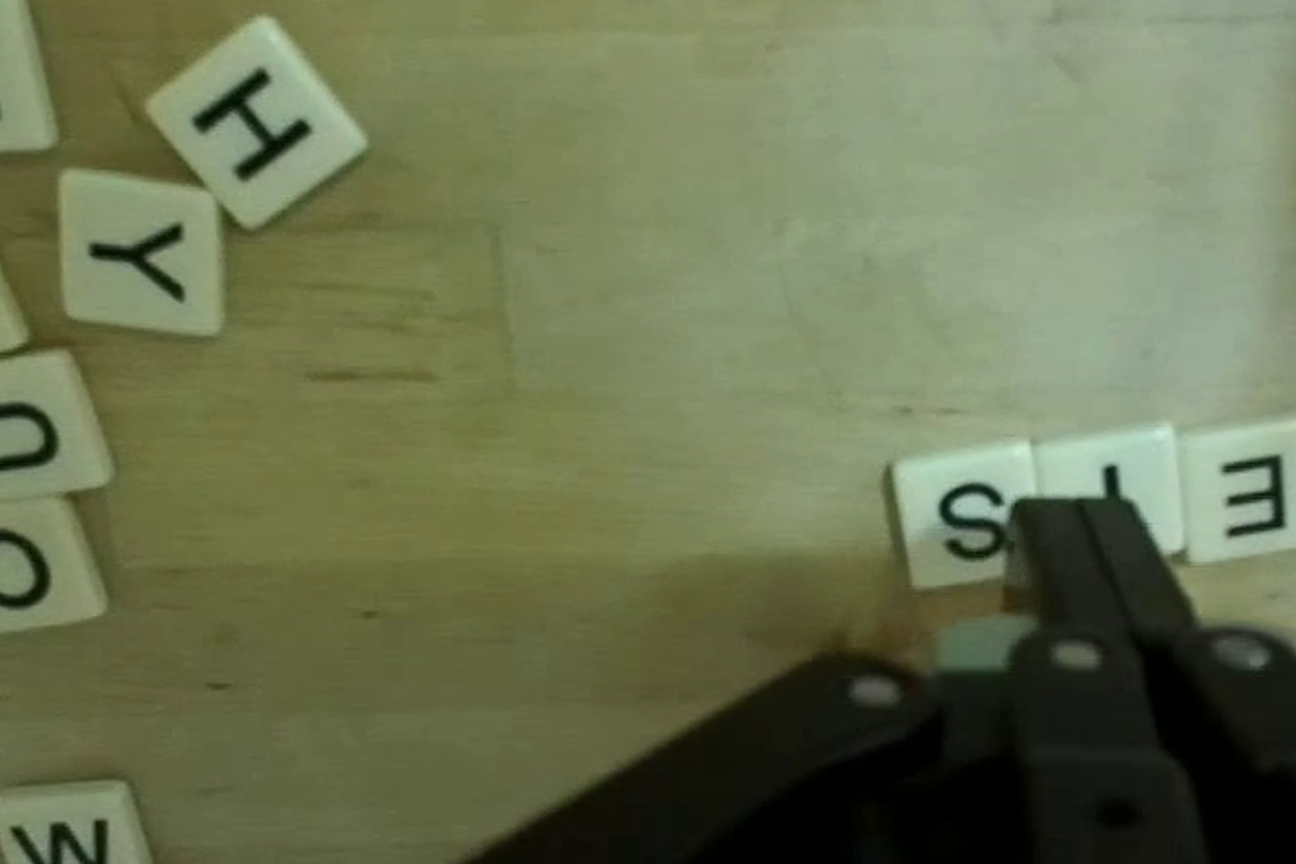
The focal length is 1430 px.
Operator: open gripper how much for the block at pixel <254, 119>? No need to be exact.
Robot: 2 cm
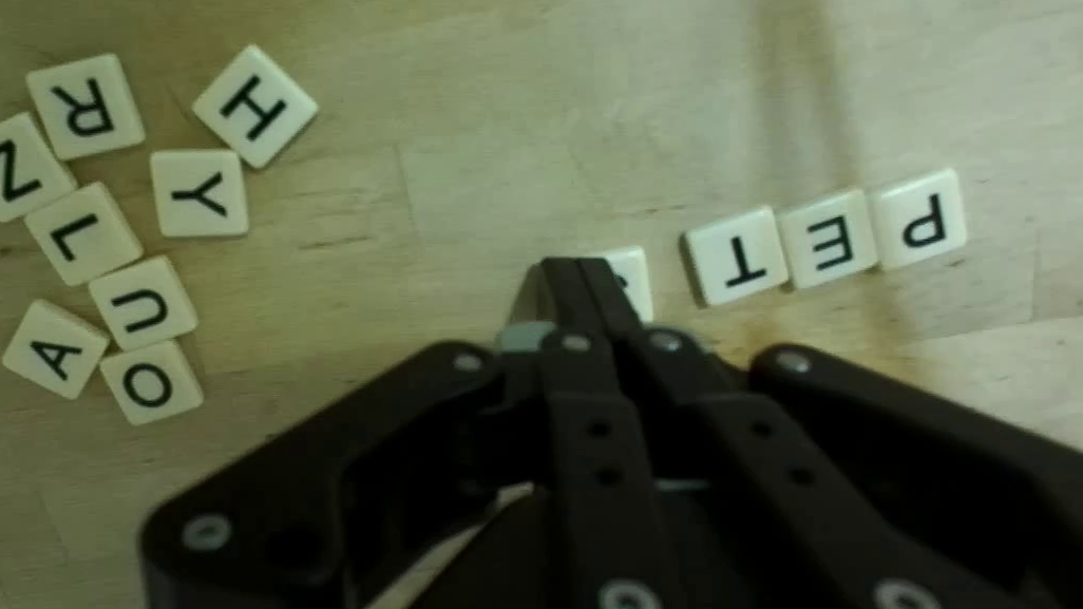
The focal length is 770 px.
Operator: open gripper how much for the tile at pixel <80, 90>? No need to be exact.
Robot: 2 cm
